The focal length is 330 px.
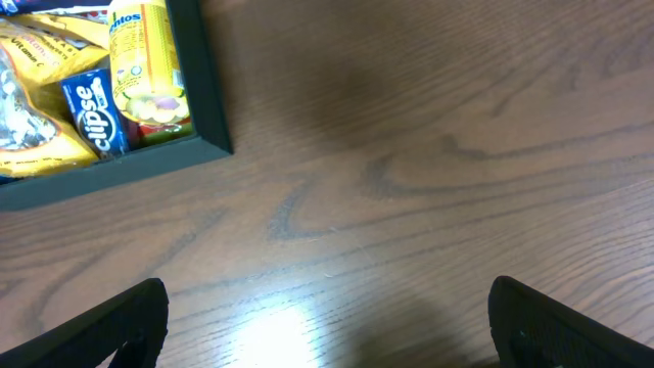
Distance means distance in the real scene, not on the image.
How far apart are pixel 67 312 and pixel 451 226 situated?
353 millimetres

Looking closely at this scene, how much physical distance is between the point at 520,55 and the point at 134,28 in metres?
0.33

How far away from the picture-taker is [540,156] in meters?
0.30

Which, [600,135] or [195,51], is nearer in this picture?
[195,51]

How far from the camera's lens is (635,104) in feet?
0.99

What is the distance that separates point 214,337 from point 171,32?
250 mm

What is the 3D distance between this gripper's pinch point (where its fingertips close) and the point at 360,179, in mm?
212

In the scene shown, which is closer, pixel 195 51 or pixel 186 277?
pixel 195 51

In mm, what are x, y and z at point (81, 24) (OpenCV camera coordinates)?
(-197, -128, 266)

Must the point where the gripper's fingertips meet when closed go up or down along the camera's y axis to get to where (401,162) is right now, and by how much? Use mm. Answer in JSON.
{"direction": "up", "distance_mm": 53}

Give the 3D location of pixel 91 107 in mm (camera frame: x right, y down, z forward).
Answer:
(-180, -57, 254)

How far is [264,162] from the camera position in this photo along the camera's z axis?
30.4 cm

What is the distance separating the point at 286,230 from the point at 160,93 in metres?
0.15

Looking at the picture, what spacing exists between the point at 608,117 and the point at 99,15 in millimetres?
456

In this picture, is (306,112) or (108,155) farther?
(306,112)

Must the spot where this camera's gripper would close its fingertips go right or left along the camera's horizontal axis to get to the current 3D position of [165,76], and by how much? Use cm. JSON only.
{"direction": "left", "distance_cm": 11.2}

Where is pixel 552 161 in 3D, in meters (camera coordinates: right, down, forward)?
(0.208, -0.019, 0.299)

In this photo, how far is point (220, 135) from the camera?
0.915 feet

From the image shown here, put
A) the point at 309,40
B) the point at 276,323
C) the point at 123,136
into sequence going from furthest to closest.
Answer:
the point at 309,40, the point at 276,323, the point at 123,136

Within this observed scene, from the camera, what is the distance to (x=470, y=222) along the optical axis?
29.5cm

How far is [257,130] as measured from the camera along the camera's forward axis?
30.7cm

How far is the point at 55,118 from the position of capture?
24.9 centimetres

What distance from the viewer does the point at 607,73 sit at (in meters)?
0.30

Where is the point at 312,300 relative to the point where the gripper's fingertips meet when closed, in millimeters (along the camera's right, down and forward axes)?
(-10, 69, 198)

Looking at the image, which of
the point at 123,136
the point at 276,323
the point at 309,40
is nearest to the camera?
the point at 123,136

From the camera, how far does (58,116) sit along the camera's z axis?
0.26m

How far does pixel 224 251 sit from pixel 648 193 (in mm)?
383
